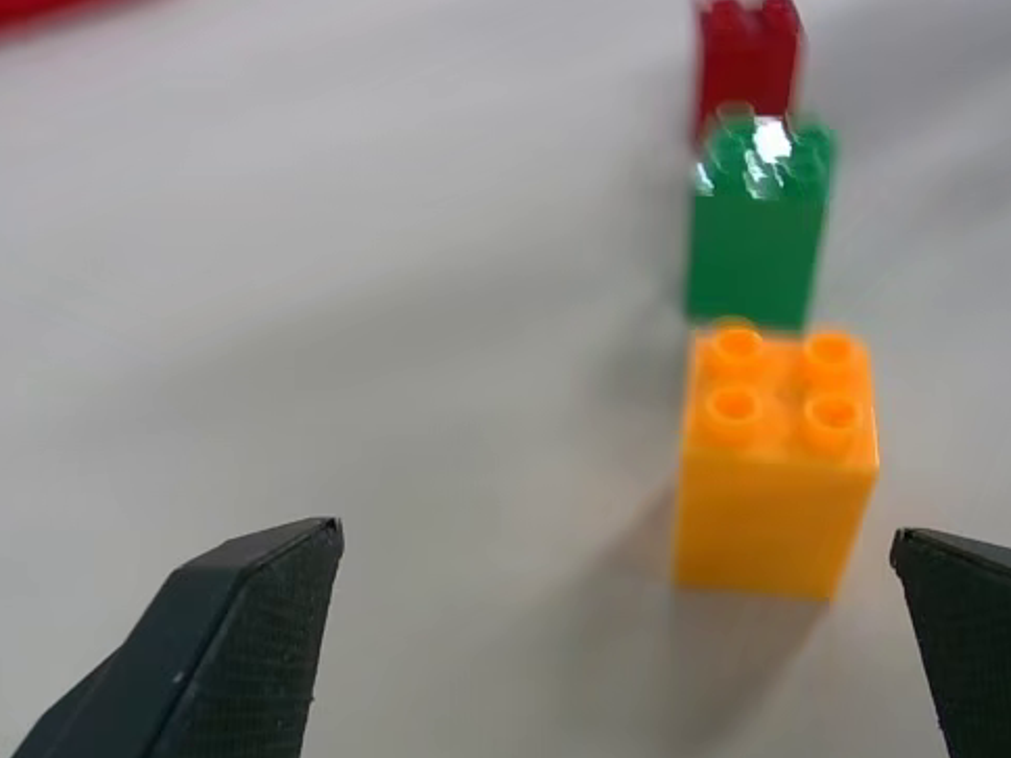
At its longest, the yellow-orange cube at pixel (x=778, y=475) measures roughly 0.048 m.
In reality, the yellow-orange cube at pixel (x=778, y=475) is 0.031 m wide.
